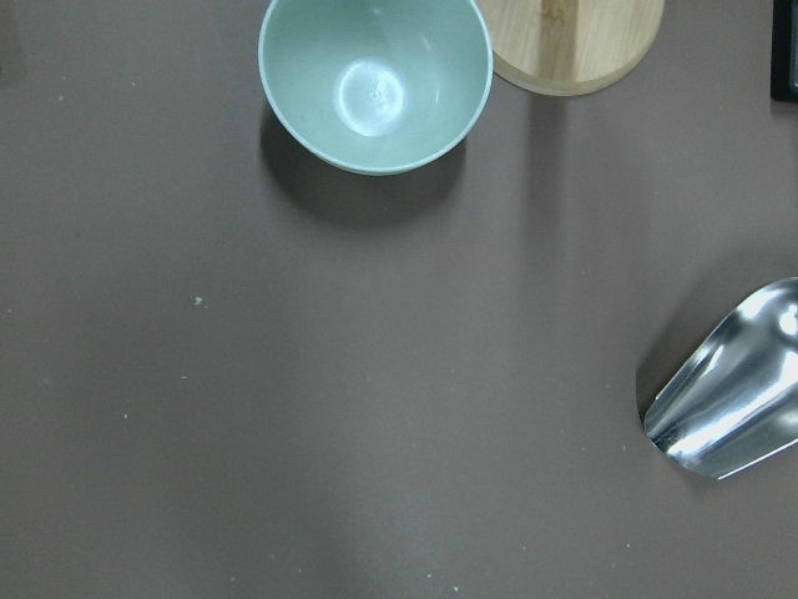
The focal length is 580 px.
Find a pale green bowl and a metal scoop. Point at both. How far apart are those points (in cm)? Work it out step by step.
Pale green bowl: at (378, 84), depth ≈ 37.7 cm
Metal scoop: at (725, 414), depth ≈ 37.8 cm
Gap in the image plane ≈ 31.4 cm
Depth gap = 37.8 − 37.7 = 0.1 cm
Total distance = √(gap in the image plane² + depth gap²) = √(31.4² + 0.1²) = 31.4 cm
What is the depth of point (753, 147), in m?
0.407
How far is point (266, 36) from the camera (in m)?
0.326
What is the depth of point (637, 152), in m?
0.399
